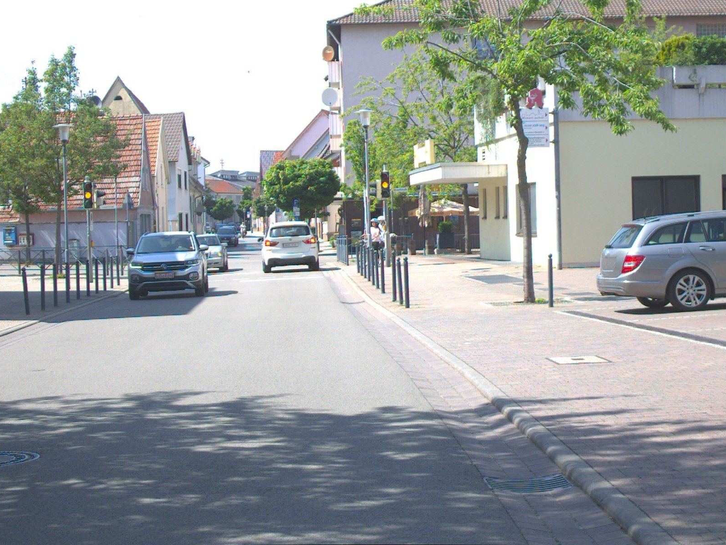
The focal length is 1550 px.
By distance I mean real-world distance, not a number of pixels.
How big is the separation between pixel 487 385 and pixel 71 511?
629cm

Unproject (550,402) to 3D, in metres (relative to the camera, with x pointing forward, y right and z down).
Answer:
(12.29, 1.48, 1.02)

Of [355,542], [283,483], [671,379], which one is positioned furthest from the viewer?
[671,379]

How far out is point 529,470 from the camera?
9.68m

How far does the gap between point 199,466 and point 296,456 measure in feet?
2.63

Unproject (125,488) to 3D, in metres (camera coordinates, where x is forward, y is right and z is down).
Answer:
(8.75, -1.34, 1.21)

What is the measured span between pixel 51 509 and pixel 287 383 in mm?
6147

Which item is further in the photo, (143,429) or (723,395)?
(723,395)

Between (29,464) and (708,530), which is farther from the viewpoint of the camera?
(29,464)

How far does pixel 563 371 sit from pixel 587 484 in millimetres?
5519

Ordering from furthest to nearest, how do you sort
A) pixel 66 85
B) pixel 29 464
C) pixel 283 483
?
pixel 66 85, pixel 29 464, pixel 283 483

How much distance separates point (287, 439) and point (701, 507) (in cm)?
357

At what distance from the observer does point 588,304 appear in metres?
25.3

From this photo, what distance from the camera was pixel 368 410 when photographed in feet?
39.9

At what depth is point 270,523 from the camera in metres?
7.73

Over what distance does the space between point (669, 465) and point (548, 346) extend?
7889 millimetres

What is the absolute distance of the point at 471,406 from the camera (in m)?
12.7

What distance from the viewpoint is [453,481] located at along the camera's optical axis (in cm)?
916

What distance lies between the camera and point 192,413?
1210 cm

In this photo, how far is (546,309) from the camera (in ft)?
79.9

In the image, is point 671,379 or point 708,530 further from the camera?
point 671,379

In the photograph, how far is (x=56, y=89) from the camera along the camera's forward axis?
175ft

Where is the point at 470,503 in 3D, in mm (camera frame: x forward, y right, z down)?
(8391, 582, 1238)
